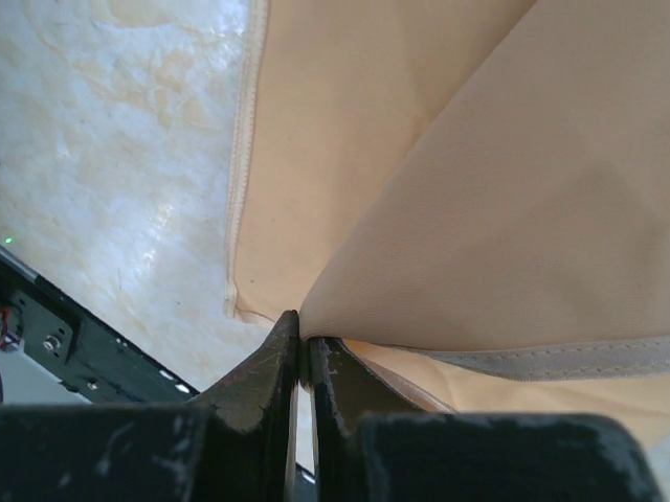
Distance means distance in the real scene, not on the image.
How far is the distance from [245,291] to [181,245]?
0.048m

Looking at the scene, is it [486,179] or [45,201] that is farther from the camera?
[45,201]

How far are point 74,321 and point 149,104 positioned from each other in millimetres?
218

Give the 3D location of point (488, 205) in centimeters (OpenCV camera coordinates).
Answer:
(5.3, -1.6, 15.9)

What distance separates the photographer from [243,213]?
0.244 m

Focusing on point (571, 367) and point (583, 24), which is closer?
point (583, 24)

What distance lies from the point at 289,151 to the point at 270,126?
14mm

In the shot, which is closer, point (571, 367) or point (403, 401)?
point (403, 401)

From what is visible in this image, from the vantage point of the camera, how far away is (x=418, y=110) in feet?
0.607

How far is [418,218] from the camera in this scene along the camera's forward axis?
14.9 cm

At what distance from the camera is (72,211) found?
0.293 meters

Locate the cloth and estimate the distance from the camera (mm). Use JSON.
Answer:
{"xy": [500, 230], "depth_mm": 161}

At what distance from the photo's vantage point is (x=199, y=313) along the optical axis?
30.2 centimetres

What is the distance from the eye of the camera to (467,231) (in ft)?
0.511

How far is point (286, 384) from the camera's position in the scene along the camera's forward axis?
0.276 ft

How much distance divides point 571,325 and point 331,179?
11.8cm

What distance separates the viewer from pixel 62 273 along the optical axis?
1.101 feet

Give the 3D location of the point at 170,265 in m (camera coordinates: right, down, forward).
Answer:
(-0.106, 0.009, 0.287)
